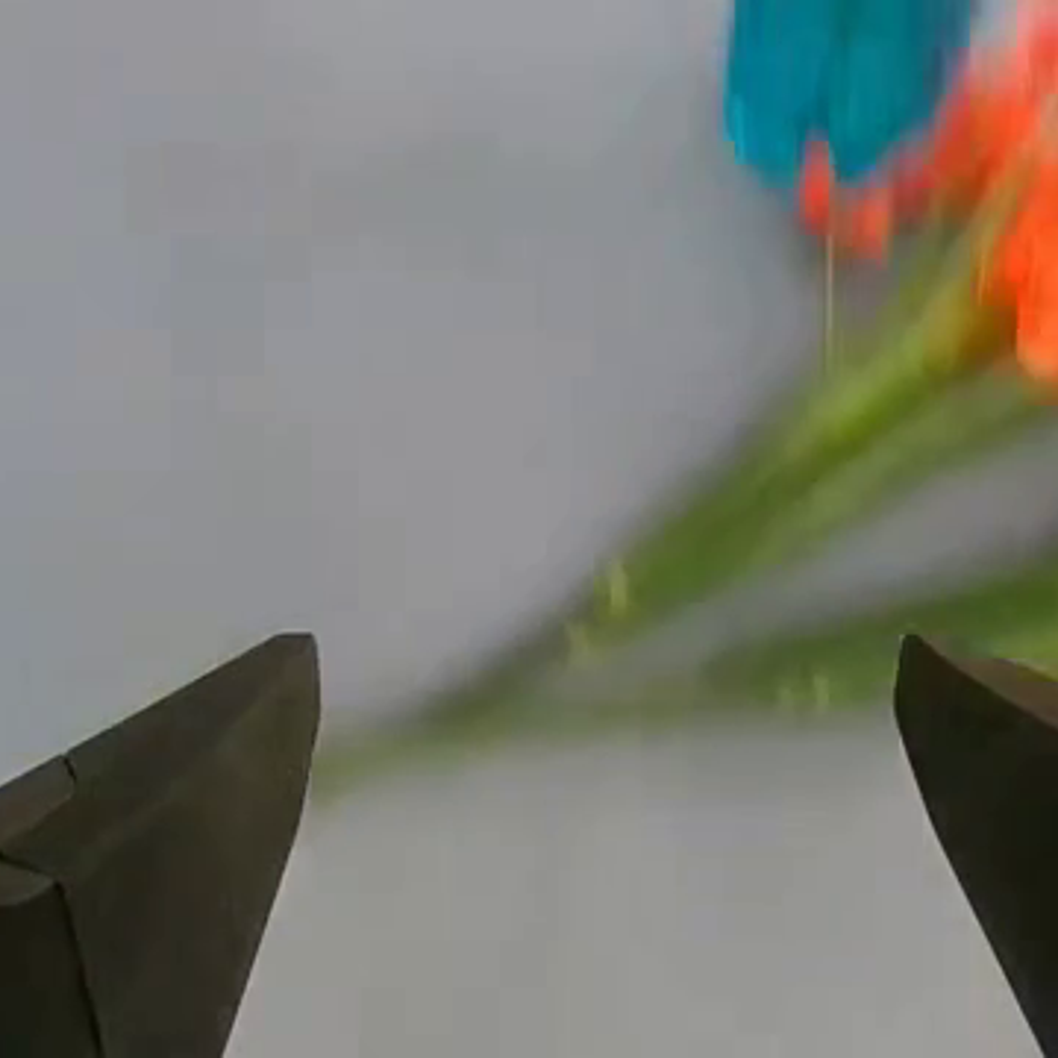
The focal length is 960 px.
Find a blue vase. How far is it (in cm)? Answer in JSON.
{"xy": [836, 72], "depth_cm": 24.1}
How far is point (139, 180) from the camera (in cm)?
30.5
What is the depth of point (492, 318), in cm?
27.5
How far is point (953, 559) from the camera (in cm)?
23.8
